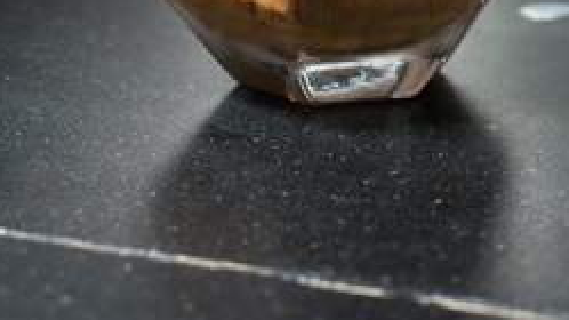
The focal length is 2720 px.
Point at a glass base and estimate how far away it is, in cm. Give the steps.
Location: (337, 74)
Endpoints: (222, 67), (437, 72)
Size in pixels = √((437 - 222)² + (72 - 67)²) = 215 px
Real size ≈ 5.3 cm
Depth = focal length · real size / size in pixels = 2720 · 5.3 / 215 = 67.1 cm
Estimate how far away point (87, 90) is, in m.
0.674
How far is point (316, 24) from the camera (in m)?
0.649
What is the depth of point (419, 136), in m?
0.651
